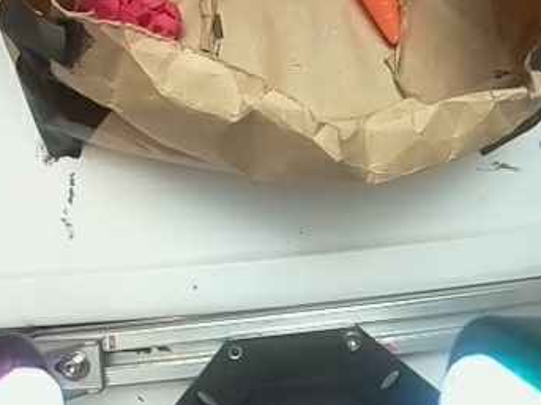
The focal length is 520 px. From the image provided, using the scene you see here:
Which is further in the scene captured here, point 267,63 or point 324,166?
point 267,63

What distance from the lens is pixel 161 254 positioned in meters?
0.283

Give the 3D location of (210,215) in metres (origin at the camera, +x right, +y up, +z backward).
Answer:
(-0.033, -0.007, -0.285)

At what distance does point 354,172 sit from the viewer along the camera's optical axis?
0.179 meters

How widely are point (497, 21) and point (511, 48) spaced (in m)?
0.019

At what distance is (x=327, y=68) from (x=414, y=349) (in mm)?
162

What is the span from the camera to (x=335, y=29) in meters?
0.291

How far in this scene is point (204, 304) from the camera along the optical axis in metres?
0.283

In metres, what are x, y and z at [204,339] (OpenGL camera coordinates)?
(-0.036, -0.075, -0.283)

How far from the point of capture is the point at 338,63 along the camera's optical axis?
0.290 m

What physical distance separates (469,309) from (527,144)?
10.0cm

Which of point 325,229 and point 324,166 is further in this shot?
point 325,229

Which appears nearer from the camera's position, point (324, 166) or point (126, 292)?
point (324, 166)

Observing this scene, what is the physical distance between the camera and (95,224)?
0.281m

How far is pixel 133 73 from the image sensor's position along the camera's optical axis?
17.0 cm

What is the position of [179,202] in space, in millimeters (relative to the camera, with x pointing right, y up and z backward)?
(-50, 0, -284)

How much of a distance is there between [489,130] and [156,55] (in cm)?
11.7

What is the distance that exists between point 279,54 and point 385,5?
0.208 ft

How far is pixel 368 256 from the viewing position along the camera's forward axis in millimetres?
291

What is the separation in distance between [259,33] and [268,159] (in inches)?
5.08

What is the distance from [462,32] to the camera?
28.7 cm
